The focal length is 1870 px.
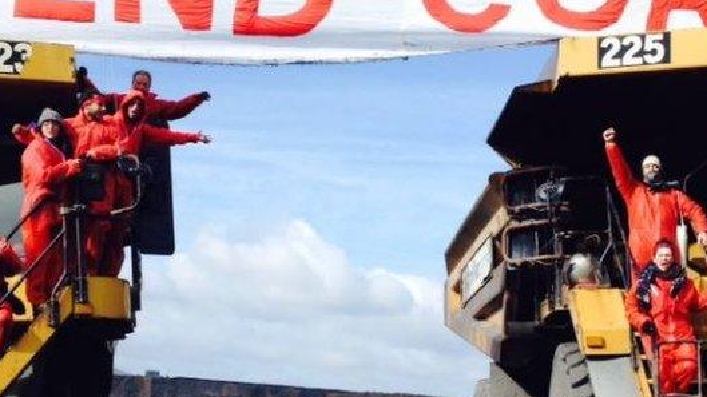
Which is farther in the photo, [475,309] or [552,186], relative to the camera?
[475,309]

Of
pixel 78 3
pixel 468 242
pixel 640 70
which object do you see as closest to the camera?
pixel 640 70

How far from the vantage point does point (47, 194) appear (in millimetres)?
9186

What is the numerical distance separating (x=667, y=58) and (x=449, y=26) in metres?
2.45

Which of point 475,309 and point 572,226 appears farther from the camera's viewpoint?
point 475,309

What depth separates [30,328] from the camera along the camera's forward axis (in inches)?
351

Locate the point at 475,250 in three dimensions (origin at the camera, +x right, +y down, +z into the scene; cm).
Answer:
(85, 37, 1309)

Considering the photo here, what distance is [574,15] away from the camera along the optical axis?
38.0 feet

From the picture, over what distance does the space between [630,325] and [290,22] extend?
3339 millimetres

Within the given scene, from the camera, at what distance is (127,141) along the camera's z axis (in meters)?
10.0

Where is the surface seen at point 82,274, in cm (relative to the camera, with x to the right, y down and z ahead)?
(-133, 37, 912)

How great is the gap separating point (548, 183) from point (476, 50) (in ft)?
4.40

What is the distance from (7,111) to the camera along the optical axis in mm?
9973

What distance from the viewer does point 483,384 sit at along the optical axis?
14.1 m

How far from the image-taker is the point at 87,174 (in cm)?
921

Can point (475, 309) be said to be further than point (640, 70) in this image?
Yes

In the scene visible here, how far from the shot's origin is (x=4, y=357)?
882 centimetres

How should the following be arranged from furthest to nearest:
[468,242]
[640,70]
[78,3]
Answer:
[468,242]
[78,3]
[640,70]

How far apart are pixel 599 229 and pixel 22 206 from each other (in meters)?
3.33

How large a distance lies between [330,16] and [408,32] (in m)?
0.50

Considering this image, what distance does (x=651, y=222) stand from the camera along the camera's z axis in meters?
9.74

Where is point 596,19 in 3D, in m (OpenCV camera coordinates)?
(1.50, -1.10, 11.53)

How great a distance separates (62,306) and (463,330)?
5036 mm
